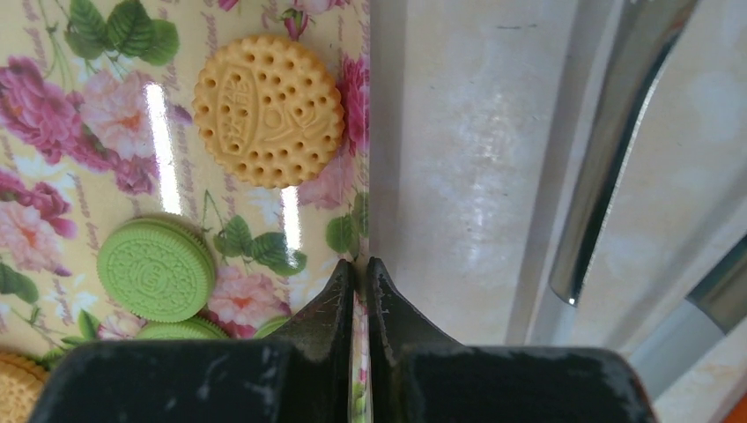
Question: What's the green cookie at 154,264's width?
Answer: 44mm

Question: Can you tell whether the orange cookie at 268,109 is broader than 35mm?
Answer: yes

Question: how far between the green cookie at 154,264 and the floral-print tray at 107,162
Answer: 42mm

Question: Give me the range from the camera to the orange cookie at 268,109.
Answer: 121mm

Question: please estimate depth for the floral-print tray
Answer: 139mm

